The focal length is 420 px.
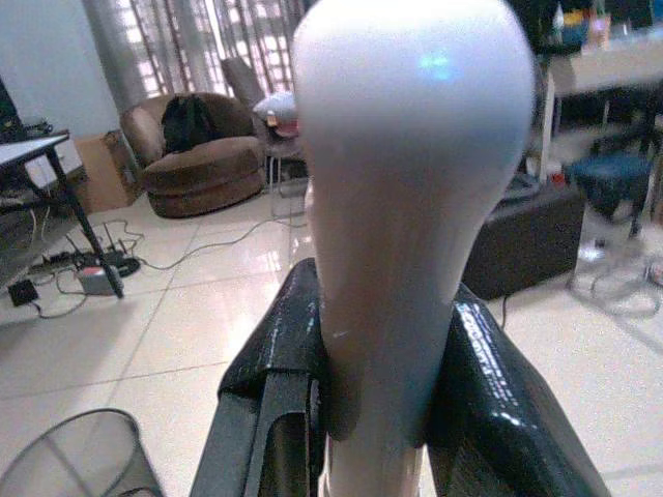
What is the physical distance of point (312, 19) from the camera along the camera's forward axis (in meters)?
0.062

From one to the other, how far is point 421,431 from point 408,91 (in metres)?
0.057

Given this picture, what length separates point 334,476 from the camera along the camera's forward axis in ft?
0.272

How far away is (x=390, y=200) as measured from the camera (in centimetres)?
6.4

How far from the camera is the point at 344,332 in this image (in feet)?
0.198

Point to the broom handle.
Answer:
(398, 208)

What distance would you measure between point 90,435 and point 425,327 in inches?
38.81

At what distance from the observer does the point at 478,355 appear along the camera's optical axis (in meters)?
0.064

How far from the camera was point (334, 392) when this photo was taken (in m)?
0.069

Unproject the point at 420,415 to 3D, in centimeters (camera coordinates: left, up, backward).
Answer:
(-1.4, -2.8, -7.1)

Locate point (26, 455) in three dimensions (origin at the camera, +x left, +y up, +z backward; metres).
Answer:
(0.565, -0.375, -0.773)

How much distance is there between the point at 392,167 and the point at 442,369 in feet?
0.111

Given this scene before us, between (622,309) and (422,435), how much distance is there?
4.563ft

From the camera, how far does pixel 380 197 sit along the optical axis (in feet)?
0.208

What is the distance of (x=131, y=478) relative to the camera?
0.735 meters
